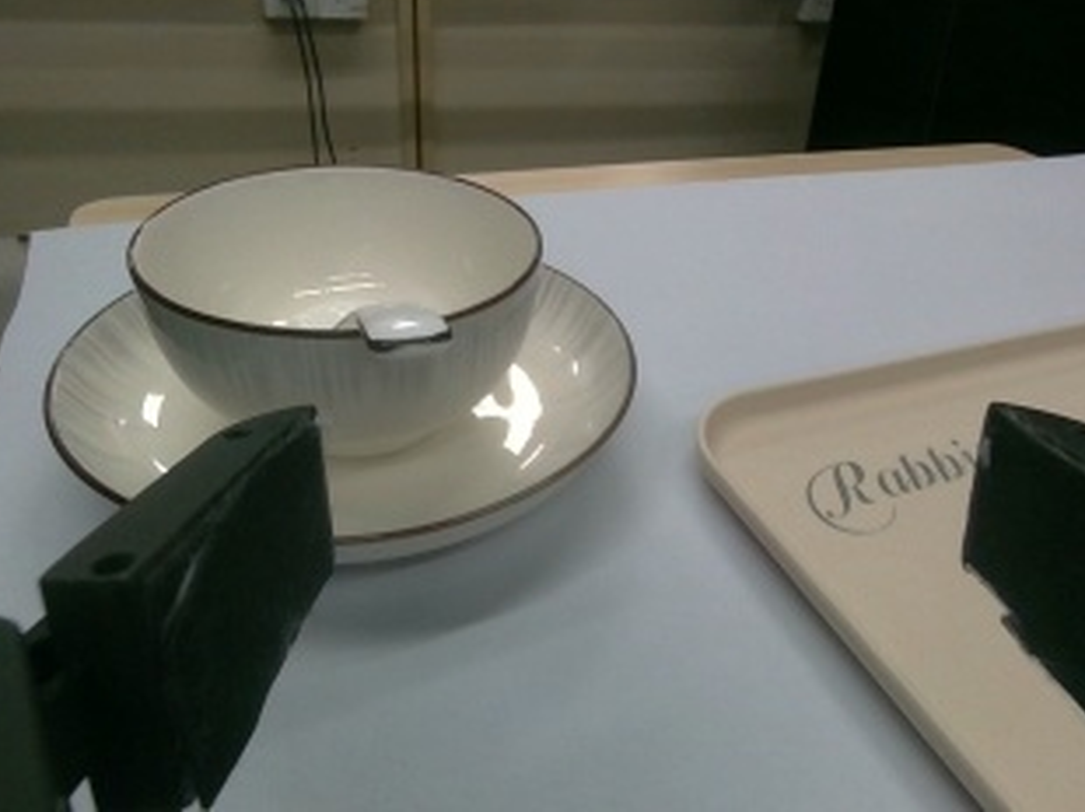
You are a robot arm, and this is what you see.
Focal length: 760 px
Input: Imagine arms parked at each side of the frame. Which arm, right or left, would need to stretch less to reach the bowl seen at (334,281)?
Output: left
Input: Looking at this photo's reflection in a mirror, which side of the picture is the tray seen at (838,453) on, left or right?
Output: left
